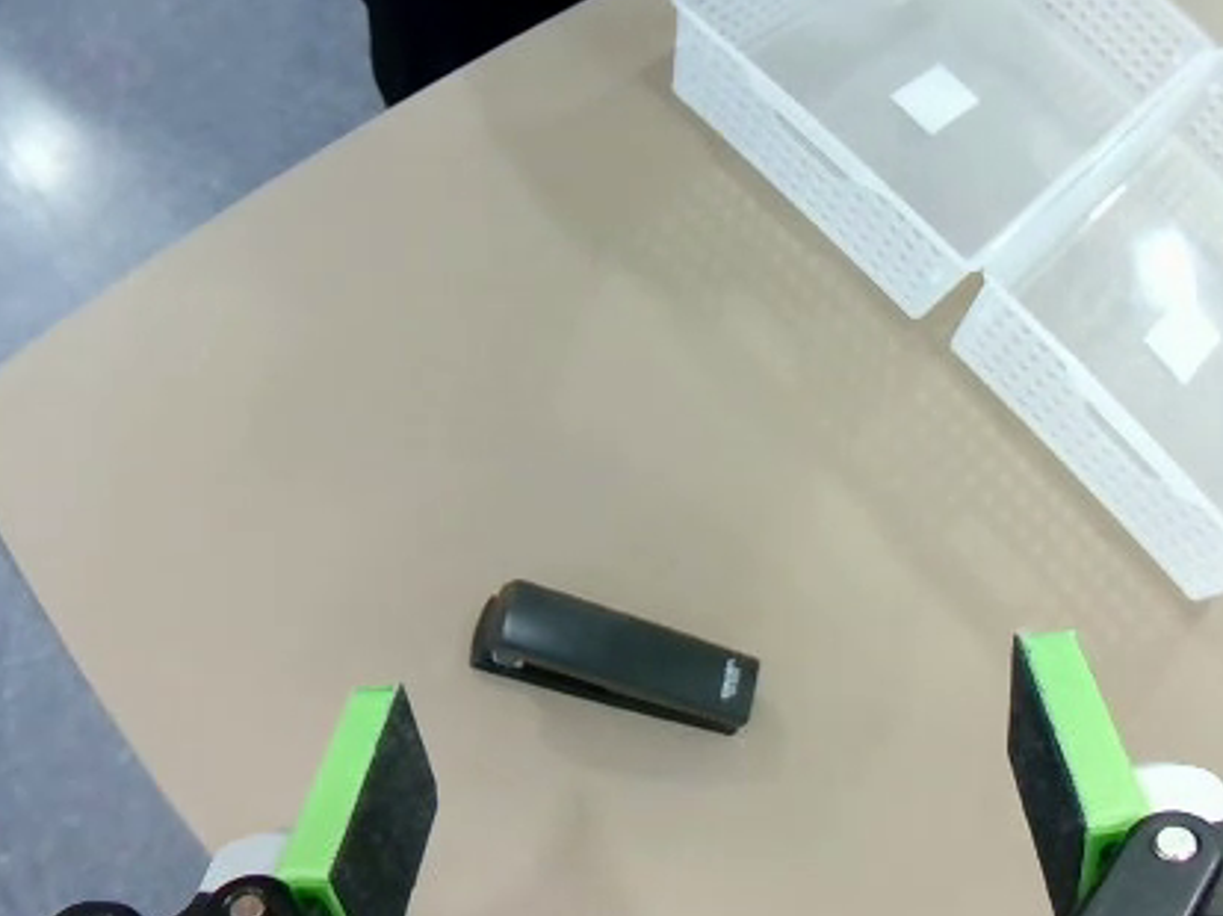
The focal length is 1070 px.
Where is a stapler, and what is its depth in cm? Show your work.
Location: (615, 660)
Edge pixels: (481, 620), (754, 695)
Apparent size = sqrt((754 - 481)**2 + (695 - 620)**2) = 283 px
Actual size ~ 11.7 cm
Depth = focal length * actual size / apparent size = 1070 * 11.7 / 283 = 44.2 cm
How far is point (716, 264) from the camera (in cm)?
55.4
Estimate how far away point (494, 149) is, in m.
0.565
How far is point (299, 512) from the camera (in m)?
0.469
